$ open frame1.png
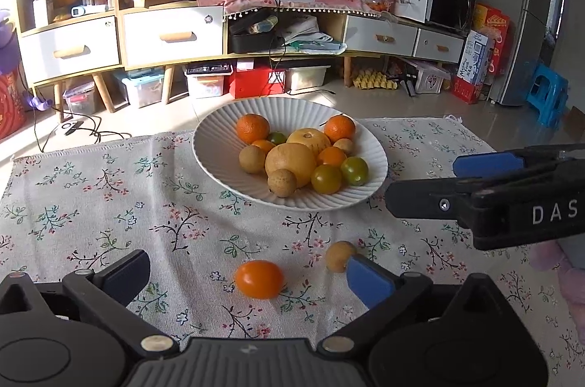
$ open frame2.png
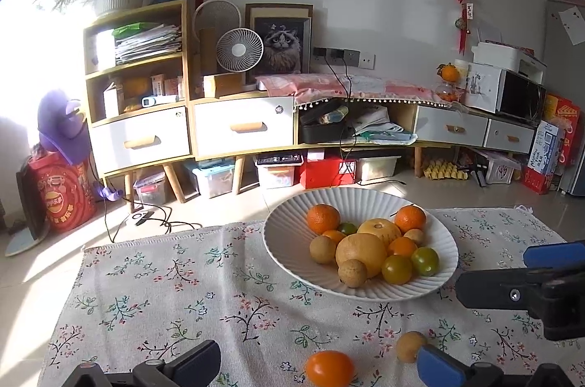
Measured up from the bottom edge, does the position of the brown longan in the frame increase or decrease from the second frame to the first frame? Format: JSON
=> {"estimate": "increase"}
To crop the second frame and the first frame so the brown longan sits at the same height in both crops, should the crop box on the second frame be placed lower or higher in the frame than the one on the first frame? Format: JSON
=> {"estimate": "lower"}
